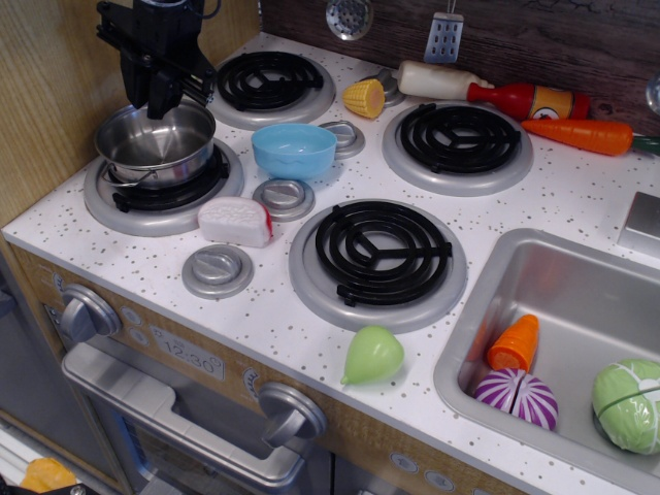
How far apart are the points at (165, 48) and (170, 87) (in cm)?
3.0
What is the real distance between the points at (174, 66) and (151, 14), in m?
0.04
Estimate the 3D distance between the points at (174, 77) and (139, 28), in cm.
4.1
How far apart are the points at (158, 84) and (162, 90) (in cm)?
0.5
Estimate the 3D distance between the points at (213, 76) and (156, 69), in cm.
5.0
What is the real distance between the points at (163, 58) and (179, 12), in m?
0.04
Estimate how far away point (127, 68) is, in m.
0.47
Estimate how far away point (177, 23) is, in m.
0.43
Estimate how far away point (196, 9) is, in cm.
44.7
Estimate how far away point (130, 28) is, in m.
0.45
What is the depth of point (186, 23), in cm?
44.5
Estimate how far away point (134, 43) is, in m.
0.46
